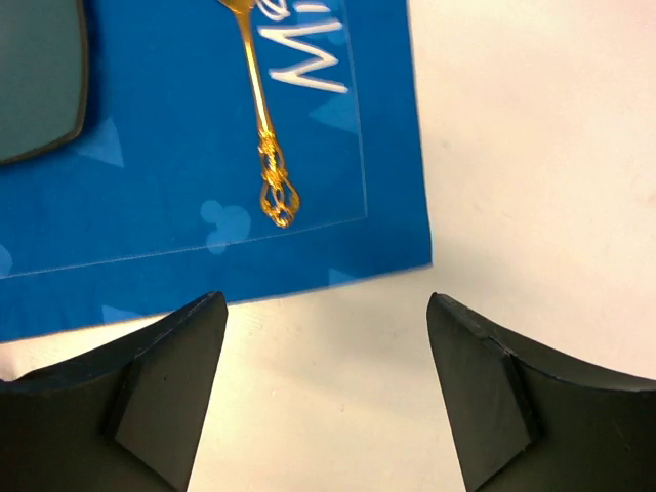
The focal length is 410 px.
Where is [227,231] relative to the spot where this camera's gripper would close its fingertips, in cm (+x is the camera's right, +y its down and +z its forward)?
(-6.5, -3.0, 12.2)

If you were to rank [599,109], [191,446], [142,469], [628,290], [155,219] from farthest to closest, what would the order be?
1. [628,290]
2. [599,109]
3. [155,219]
4. [191,446]
5. [142,469]

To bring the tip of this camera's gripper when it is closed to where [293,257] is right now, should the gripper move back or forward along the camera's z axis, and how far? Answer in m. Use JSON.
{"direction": "forward", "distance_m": 0.130}

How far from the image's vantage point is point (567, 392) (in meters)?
0.061

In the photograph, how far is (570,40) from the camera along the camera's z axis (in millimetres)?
278

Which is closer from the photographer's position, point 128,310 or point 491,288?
point 128,310

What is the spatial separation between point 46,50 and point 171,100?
71 mm

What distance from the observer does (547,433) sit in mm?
67

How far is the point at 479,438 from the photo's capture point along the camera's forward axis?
9.8 centimetres

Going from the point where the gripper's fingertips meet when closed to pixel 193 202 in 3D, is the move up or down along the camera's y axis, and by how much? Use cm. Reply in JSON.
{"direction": "up", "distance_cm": 4.9}

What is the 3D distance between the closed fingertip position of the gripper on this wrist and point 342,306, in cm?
14.3

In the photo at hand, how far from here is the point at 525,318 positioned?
12.05 inches

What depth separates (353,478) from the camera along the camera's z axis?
31.1 centimetres

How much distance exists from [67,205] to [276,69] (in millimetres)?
161

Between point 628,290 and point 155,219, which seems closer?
point 155,219

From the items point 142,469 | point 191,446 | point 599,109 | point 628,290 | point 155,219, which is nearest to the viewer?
point 142,469

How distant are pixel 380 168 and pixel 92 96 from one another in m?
0.190

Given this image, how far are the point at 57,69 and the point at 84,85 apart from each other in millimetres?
17

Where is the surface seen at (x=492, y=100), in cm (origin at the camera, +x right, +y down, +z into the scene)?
(11.7, -10.0, 27.8)

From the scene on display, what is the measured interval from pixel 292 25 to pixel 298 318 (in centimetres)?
19.5

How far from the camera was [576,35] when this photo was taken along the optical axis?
278 millimetres

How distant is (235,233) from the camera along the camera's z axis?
0.272m

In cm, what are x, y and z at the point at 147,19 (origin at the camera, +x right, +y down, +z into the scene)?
(-11.0, -13.9, 24.7)

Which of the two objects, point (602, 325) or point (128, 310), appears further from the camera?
point (602, 325)

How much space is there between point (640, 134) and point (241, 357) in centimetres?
33.3

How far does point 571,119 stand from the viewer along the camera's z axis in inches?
11.27

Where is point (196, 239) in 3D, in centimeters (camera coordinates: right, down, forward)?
(-8.6, -0.3, 27.0)
